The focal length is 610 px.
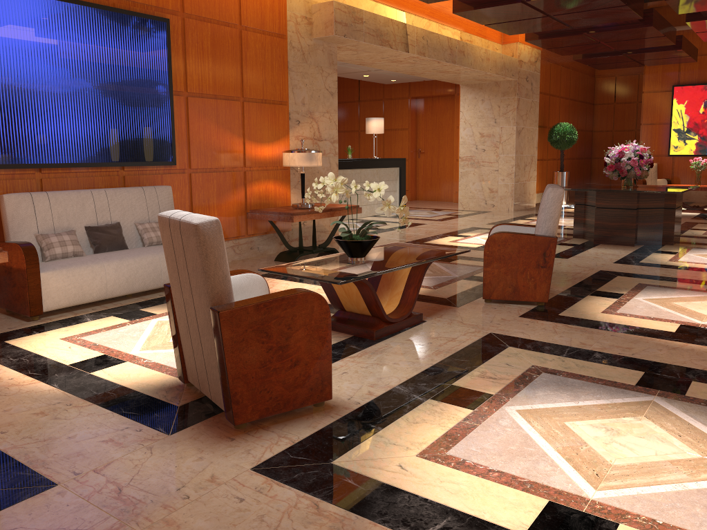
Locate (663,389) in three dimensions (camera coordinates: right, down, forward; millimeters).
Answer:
(1619, 649, 3231)

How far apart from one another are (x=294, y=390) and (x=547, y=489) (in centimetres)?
118

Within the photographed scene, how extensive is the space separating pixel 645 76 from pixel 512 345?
554 inches

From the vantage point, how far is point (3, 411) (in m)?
3.01

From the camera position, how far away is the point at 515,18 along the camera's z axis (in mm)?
9250

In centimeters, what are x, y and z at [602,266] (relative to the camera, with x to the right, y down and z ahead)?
(272, 1, 669)

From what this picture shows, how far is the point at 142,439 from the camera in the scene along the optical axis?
270 centimetres

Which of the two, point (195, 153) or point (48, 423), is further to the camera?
point (195, 153)

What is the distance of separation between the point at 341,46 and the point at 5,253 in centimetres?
567

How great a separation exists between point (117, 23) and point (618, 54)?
10957 mm

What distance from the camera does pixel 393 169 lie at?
12.7m

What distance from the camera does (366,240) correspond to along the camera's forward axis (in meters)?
4.16

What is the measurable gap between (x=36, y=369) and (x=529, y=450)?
2777mm

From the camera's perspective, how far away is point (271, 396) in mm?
2814

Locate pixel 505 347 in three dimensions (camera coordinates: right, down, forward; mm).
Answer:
(973, 525, 3942)

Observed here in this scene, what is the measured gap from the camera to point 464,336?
4167 mm

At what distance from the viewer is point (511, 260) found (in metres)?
4.94

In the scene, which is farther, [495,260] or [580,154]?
[580,154]

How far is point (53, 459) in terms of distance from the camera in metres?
2.54

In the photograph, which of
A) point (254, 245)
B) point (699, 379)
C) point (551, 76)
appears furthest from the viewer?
point (551, 76)

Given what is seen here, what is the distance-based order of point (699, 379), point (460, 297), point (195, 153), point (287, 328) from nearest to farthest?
1. point (287, 328)
2. point (699, 379)
3. point (460, 297)
4. point (195, 153)

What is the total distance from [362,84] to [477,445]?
48.8 ft
